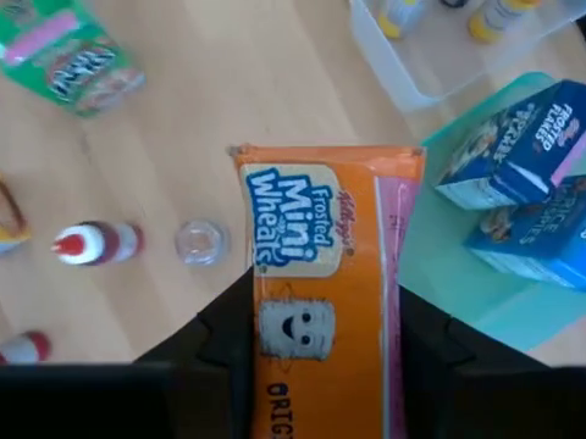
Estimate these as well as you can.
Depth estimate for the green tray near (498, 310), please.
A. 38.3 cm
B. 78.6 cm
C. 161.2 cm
A
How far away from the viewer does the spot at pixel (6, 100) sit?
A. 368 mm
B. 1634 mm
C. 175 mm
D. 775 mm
A
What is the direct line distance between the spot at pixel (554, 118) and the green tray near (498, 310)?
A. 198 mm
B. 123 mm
A
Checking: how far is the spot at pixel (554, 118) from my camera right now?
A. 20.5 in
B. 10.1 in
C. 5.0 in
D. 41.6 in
B
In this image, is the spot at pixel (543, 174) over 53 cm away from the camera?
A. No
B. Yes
A
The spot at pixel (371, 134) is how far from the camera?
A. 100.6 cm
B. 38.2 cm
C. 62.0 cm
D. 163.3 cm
B
